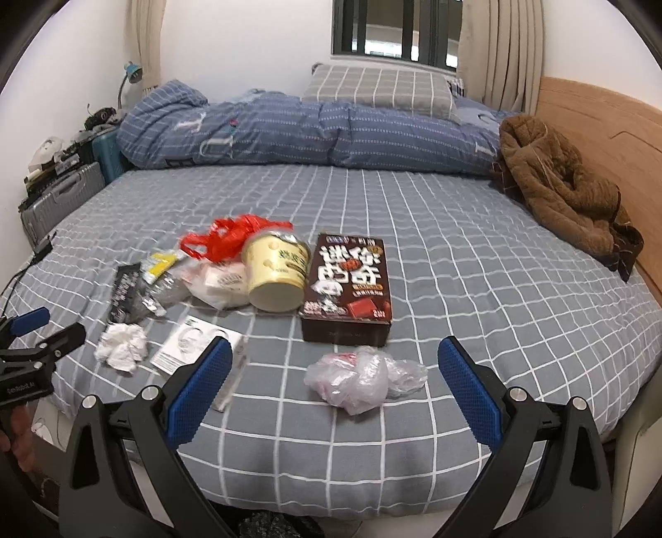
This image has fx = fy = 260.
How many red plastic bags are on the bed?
One
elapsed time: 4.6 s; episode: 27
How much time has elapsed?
The elapsed time is 4.6 seconds.
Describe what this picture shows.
A bed with a grey checked sheet holds snack packaging, plastic bags and a brown blanket, with black and blue gripper jaws in the foreground.
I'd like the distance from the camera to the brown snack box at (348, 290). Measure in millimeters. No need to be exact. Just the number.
267
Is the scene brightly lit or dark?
Brightly lit
